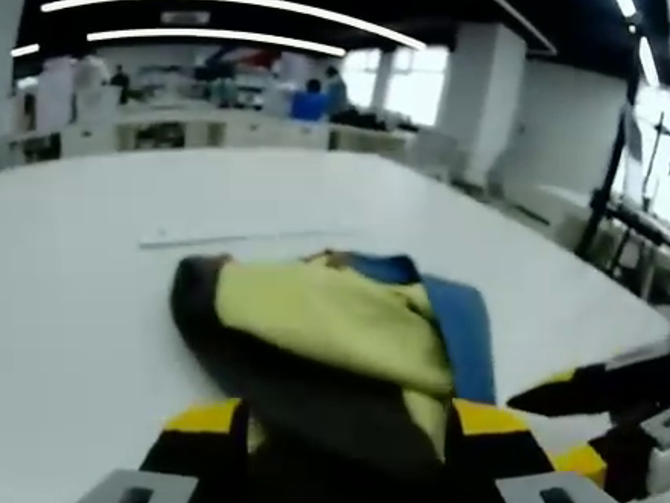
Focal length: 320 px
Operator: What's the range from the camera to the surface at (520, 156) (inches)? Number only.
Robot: 163.7
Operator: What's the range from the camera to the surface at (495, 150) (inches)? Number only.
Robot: 154.4
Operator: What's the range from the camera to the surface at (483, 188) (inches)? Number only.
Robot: 133.5
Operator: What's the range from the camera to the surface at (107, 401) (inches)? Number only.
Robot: 5.7
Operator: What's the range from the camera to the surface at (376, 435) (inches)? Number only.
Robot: 5.7
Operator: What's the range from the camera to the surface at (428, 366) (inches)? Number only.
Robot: 7.0
